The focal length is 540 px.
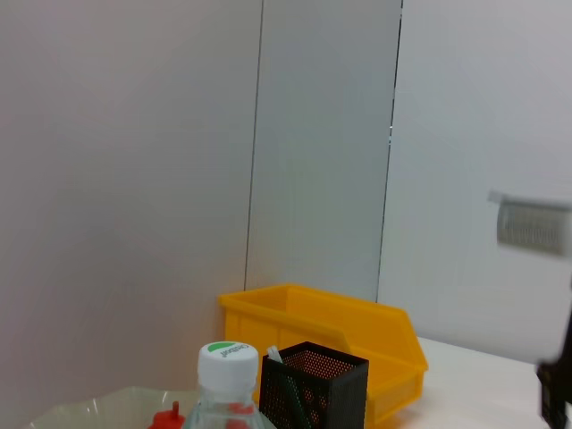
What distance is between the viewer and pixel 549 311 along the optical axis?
0.901 meters

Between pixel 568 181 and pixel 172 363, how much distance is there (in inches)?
26.61

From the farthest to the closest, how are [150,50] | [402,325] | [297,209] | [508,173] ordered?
[508,173] > [297,209] > [402,325] > [150,50]

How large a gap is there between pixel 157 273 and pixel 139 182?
101mm

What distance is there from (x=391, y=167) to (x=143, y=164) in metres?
0.589

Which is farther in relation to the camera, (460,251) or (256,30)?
(460,251)

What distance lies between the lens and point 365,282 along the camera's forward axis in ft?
3.292

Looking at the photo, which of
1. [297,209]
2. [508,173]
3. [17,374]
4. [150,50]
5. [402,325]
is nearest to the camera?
[17,374]

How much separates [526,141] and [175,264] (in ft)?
2.061

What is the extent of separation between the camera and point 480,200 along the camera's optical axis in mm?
948

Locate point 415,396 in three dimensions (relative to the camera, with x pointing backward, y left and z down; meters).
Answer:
(-0.632, -0.155, 0.207)

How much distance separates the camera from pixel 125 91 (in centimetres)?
53.2

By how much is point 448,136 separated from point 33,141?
72.2cm

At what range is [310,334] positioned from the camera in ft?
1.911

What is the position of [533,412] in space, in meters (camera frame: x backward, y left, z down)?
(-0.690, -0.318, 0.247)

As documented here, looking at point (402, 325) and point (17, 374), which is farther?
point (402, 325)

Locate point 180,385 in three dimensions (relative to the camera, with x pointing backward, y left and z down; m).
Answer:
(-0.638, 0.115, 0.197)

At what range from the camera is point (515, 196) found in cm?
91.7

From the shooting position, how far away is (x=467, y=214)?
959 mm

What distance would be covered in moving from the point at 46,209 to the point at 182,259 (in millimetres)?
175

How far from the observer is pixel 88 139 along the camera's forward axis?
503mm

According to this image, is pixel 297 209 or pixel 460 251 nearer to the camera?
pixel 297 209

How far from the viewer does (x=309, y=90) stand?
2.593ft
